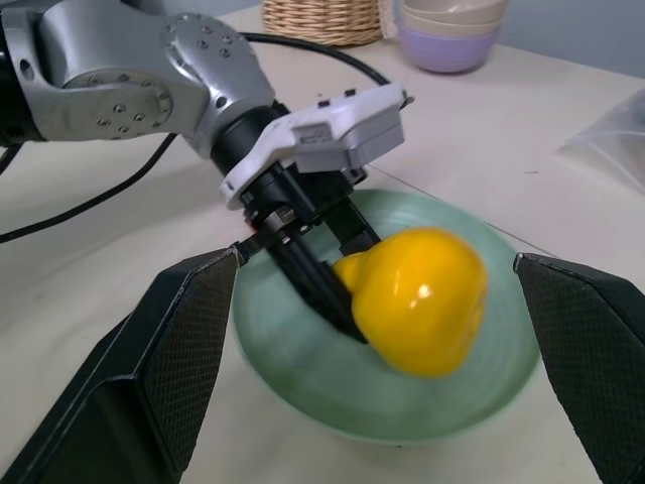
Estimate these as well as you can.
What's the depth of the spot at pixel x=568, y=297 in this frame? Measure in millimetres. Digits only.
79

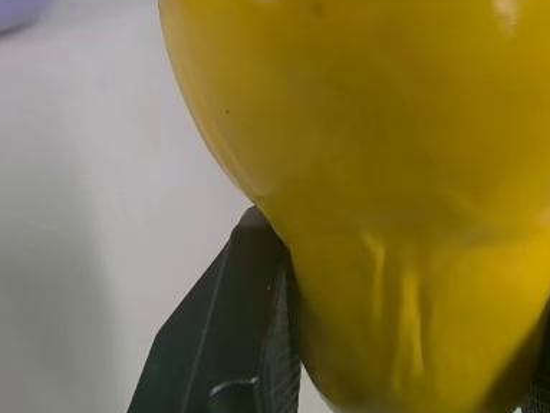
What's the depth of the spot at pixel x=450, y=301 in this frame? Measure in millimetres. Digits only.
62

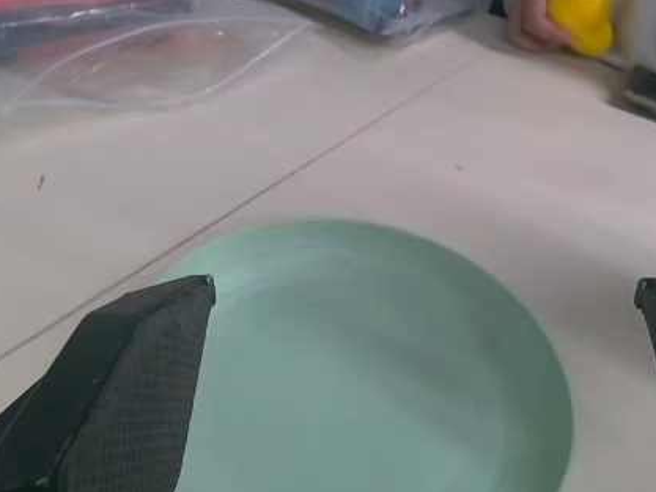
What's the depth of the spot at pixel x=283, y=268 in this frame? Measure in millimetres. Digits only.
324

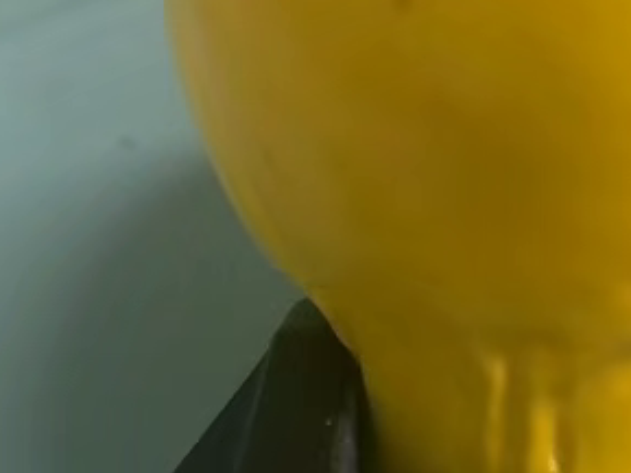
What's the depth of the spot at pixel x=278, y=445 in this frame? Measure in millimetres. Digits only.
65

